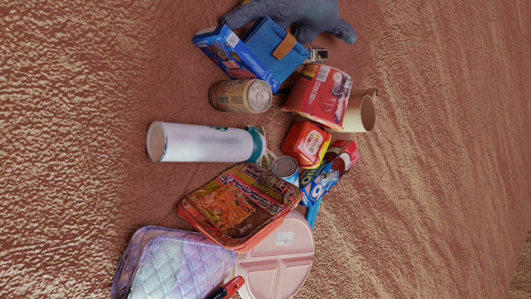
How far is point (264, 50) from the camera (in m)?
0.720
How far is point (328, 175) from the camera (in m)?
0.859
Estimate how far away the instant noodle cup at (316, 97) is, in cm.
80.1
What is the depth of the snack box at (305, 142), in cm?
84.3
